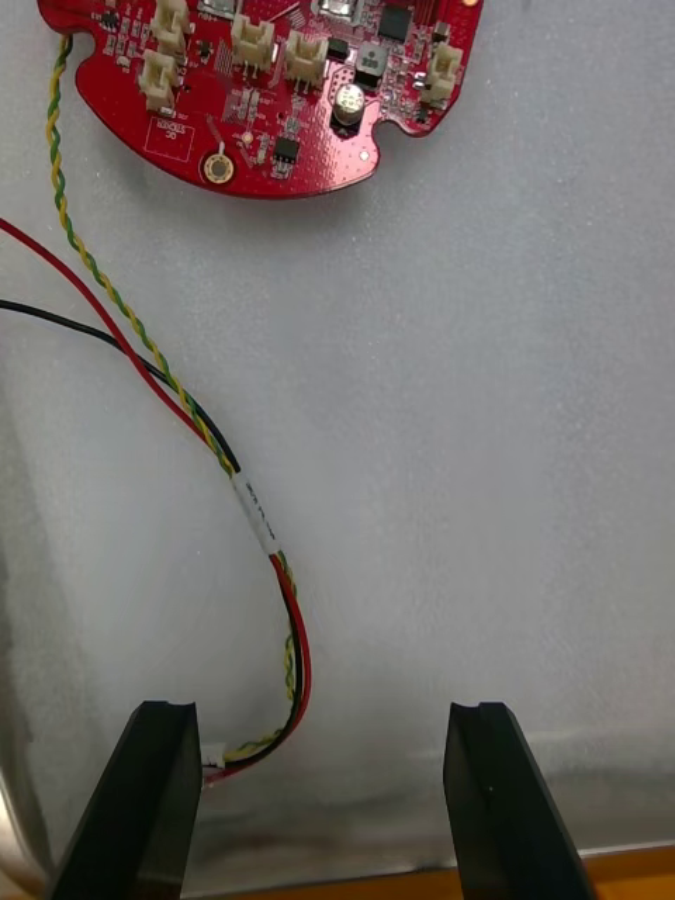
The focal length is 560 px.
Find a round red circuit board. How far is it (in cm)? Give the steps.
Pixel: (267, 85)
Edge pixels: (83, 99), (457, 99)
Apparent size = 457 - 83 = 374 px
Actual size ≈ 7.9 cm
Distance from the camera = focal length · actual size / apparent size = 560 · 7.9 / 374 = 11.8 cm
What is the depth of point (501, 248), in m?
0.14
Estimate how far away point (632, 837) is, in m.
0.16
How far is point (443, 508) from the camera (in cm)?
15.1
